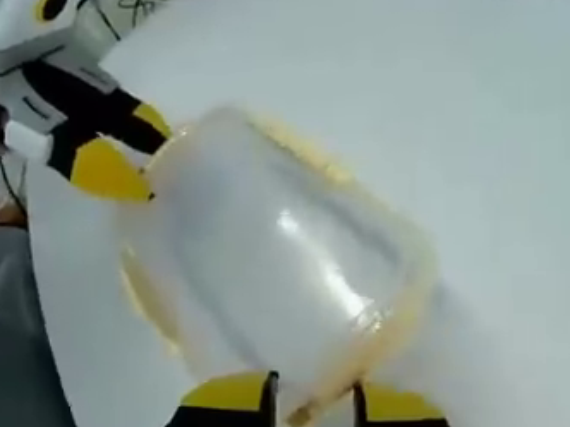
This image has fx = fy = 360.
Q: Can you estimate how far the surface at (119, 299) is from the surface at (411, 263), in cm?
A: ~24.2 cm
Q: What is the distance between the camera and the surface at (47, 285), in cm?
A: ~35.6 cm
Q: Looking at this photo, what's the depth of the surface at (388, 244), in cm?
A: ~20.7 cm
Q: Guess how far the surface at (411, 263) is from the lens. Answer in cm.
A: ~19.9 cm
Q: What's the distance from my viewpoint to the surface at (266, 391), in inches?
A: ~3.8 in
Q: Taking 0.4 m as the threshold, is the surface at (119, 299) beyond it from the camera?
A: no
